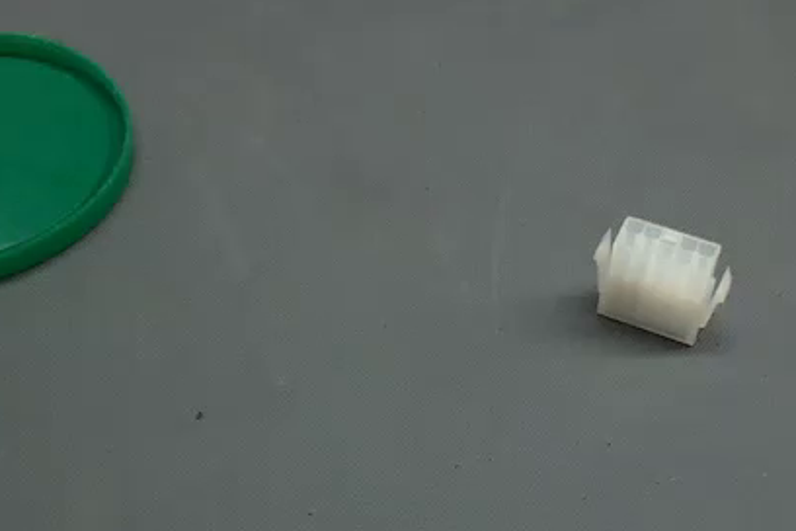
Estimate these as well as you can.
(1) Would shoving the white terminal leftward bring it closer to the middle of the picture?
Solution: Yes.
(2) Which way should I slide the picture under the crop box to centre the white terminal, left or right?
Solution: Left.
